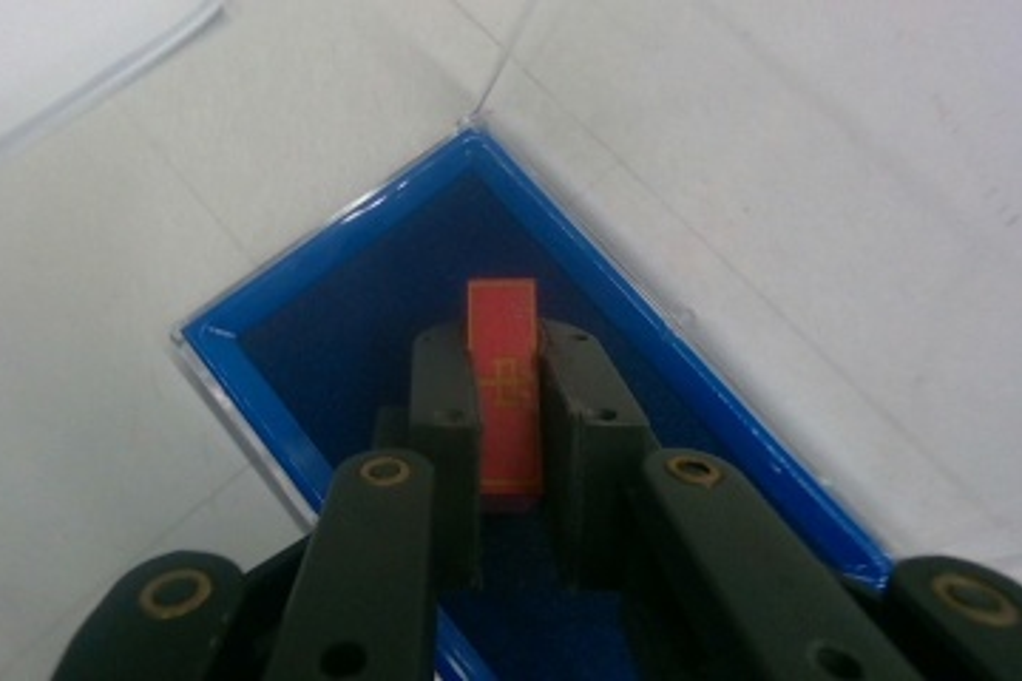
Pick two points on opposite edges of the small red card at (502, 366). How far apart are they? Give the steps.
Physical size ≈ 3.7 cm
Endpoints: (501, 278), (506, 502)
Apparent size = √((506 − 501)² + (502 − 278)²) = 224 px
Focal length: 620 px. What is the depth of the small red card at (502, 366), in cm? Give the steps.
Depth = focal length × physical size ÷ apparent size = 620 × 3.7 ÷ 224 = 10.2 cm
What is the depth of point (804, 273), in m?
0.16
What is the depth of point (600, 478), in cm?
7.6
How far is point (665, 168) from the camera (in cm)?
16.4
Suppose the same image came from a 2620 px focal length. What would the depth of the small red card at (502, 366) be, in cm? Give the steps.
Depth = focal length × physical size ÷ apparent size = 2620 × 3.7 ÷ 224 = 43.3 cm
